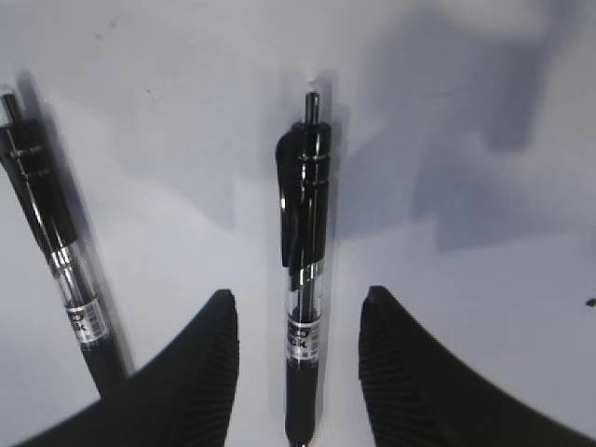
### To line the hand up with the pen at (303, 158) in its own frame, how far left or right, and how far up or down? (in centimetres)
0.3 right and 3.2 up

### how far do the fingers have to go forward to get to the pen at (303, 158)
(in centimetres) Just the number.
2.3

